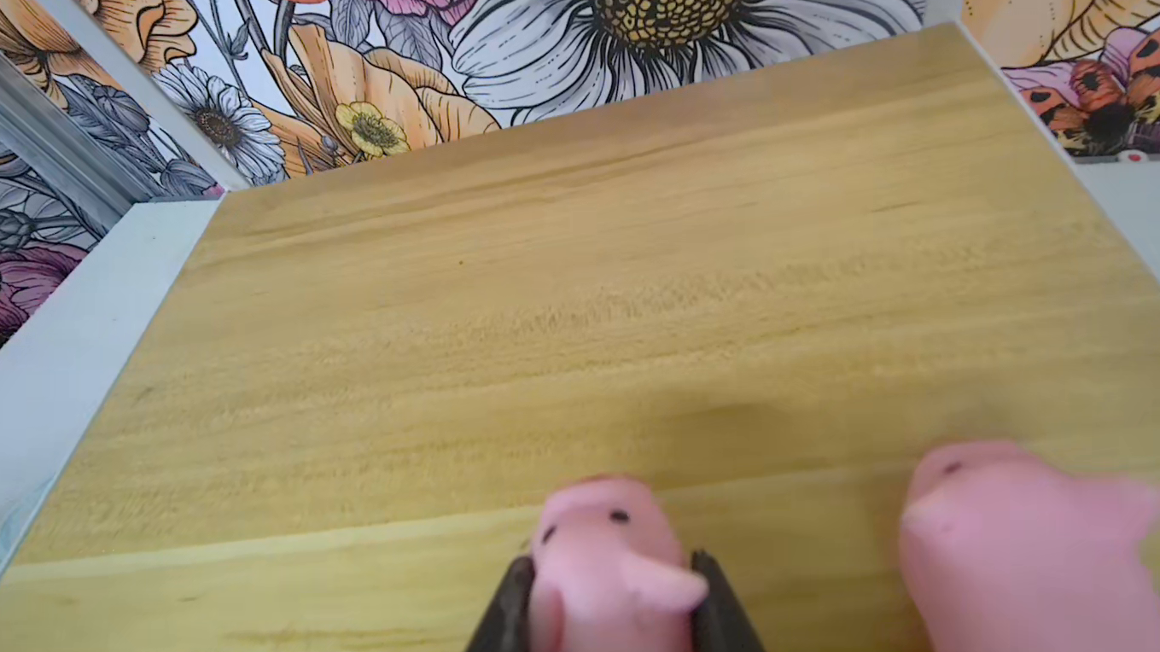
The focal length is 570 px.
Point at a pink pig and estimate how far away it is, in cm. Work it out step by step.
Location: (619, 596)
Opposite edges: (530, 609), (692, 611)
Span in pixels = √((692 - 530)² + (611 - 609)²) = 162 px
Real span ≈ 2.3 cm
Depth = focal length × real span / span in pixels = 570 × 2.3 / 162 = 8.1 cm
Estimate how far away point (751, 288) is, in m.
0.148
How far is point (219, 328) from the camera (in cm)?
19.2
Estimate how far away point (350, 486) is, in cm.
14.2
